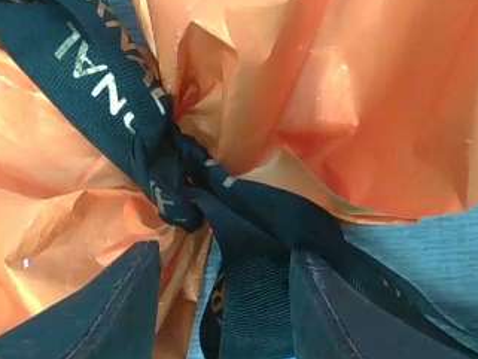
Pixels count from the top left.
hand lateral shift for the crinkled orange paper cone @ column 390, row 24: right by 0.04 meters
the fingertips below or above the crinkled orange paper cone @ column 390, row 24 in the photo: below
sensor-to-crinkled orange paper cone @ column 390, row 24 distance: 0.14 meters
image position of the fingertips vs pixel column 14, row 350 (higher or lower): higher
